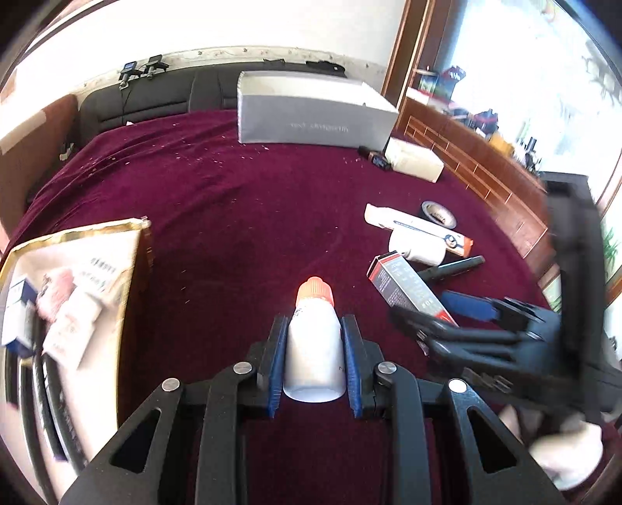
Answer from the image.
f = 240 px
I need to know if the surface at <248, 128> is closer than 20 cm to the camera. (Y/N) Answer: N
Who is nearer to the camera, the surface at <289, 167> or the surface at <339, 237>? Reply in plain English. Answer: Looks like the surface at <339, 237>.
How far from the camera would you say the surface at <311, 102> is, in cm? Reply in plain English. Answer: It's about 32.0 cm away.
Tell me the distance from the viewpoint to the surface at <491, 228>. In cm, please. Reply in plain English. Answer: The surface at <491, 228> sits about 34.6 cm away.
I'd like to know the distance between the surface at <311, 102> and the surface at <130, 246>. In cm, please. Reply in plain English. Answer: roughly 33.1 cm
